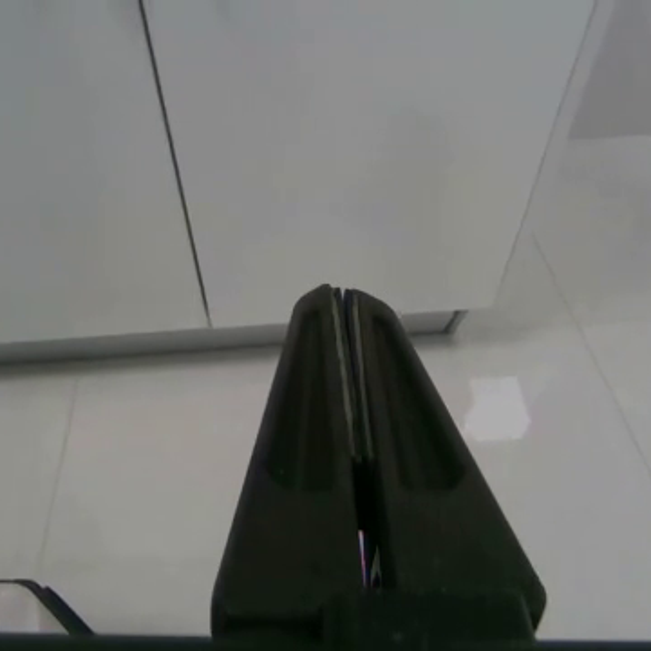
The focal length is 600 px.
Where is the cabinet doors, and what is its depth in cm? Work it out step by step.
Location: (355, 145)
Opposite edges: (179, 162), (539, 162)
Size in the image = 539 - 179 = 360 px
Real size ~ 40.1 cm
Distance from the camera = focal length * real size / size in the image = 600 * 40.1 / 360 = 66.8 cm
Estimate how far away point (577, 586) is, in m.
0.693
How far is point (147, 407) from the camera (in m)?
0.852
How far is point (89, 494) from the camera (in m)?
0.768
